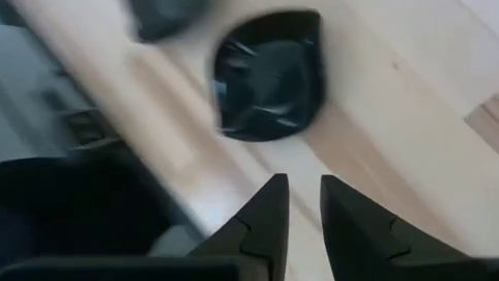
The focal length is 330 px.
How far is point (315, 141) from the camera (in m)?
0.26
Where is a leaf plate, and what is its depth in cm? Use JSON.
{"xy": [267, 74], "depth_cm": 24.3}
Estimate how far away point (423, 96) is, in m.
0.22
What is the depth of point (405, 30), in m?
0.21
